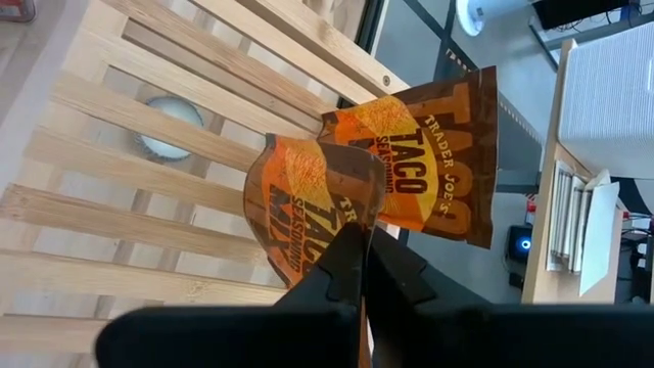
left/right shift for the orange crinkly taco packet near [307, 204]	1.7 cm to the left
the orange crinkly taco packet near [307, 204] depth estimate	13.3 cm
